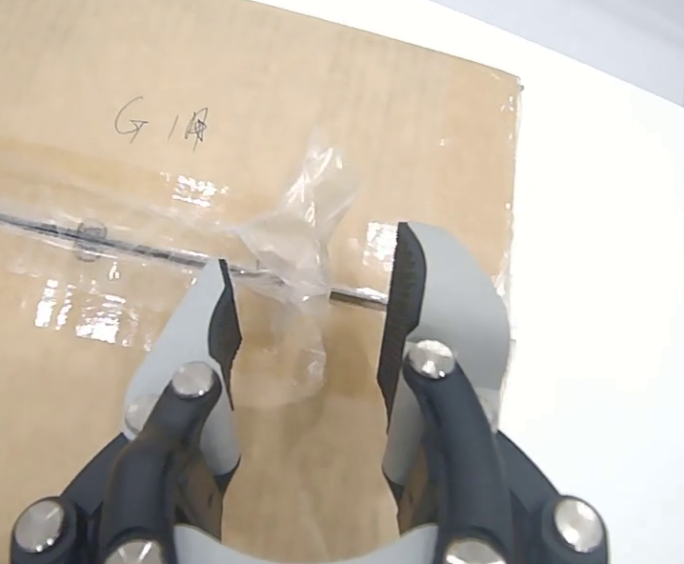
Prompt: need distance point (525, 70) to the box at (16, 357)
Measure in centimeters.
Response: roughly 43 cm

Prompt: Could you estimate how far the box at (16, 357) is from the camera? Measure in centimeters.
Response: roughly 15 cm

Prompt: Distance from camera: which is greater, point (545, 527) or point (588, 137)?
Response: point (588, 137)

